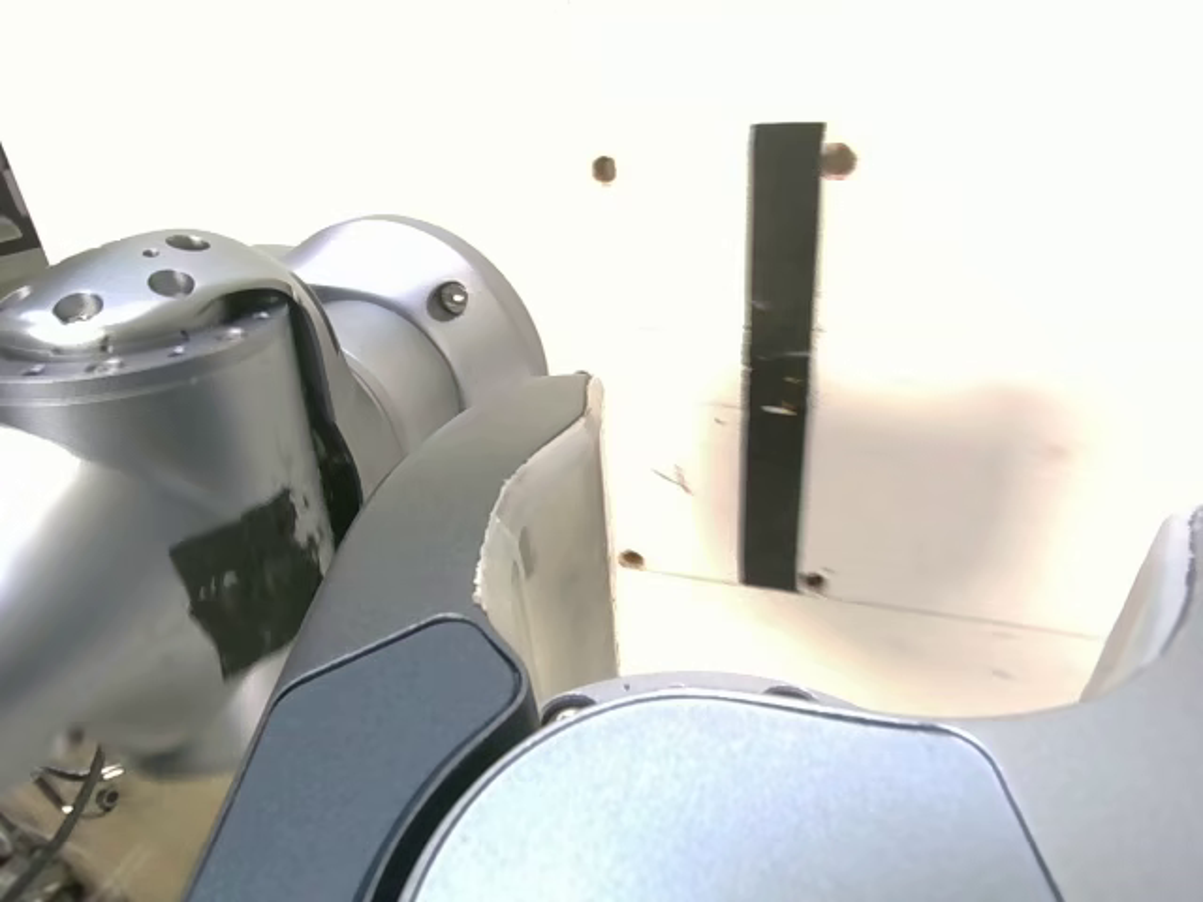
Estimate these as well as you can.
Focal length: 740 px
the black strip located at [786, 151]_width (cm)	1.9
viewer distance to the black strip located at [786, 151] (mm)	192
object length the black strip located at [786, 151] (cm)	14.8
